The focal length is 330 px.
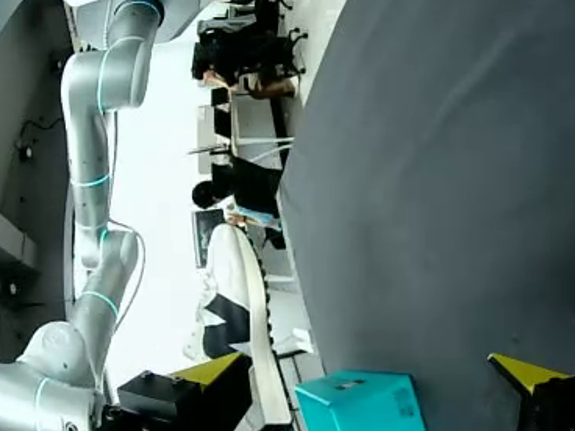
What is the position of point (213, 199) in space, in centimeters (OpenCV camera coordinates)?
(-51.9, -11.5, 225.4)

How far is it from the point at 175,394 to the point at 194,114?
4.17m

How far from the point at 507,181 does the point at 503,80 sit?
9.8 cm

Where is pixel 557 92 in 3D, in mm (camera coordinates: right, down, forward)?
(205, -105, 184)

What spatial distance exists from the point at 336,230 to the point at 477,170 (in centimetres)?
42.6

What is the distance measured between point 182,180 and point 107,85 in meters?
3.17

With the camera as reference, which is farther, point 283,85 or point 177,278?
point 283,85

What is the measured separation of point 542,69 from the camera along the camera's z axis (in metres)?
0.19

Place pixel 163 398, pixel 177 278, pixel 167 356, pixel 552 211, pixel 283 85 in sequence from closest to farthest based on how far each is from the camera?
pixel 163 398 → pixel 552 211 → pixel 167 356 → pixel 177 278 → pixel 283 85

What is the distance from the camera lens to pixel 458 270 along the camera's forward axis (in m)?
0.33

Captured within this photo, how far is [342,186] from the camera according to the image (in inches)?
25.00

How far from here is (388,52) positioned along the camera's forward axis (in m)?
0.42

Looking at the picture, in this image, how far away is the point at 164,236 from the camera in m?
3.34

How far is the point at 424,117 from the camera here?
0.36m

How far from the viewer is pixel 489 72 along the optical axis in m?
0.25

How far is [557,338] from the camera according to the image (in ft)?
0.65

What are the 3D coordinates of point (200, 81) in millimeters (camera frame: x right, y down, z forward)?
(-1215, -1734, 4022)

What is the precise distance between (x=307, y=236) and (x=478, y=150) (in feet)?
2.19

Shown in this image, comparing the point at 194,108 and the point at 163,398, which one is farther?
the point at 194,108

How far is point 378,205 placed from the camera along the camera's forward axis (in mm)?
505

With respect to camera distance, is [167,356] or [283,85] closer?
[167,356]

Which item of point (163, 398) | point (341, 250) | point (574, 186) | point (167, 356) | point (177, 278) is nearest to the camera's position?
point (163, 398)

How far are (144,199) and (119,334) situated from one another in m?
1.44
